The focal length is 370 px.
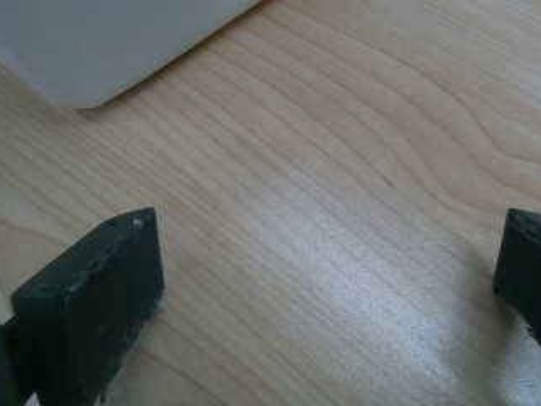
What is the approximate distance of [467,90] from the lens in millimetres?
127

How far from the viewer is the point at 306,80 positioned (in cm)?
13.3

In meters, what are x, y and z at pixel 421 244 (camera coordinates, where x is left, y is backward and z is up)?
(-0.044, -0.103, -0.012)

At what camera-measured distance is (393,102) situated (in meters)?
0.127

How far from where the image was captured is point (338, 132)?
0.122 metres

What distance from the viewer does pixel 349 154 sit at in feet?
0.387

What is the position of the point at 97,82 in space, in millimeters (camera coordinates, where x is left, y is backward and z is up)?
(55, -120, 38)

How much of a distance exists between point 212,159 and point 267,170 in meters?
0.019

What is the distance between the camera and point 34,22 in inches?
3.93

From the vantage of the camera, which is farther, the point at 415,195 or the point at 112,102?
the point at 112,102

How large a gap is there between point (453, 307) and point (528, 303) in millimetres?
23

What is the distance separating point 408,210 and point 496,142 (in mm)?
41

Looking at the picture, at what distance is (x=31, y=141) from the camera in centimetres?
12.8

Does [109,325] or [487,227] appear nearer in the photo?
[109,325]

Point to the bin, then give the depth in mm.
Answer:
(81, 51), 111 mm

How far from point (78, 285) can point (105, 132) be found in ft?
0.265

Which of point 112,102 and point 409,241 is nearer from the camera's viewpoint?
point 409,241

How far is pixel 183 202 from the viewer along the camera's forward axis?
0.374ft
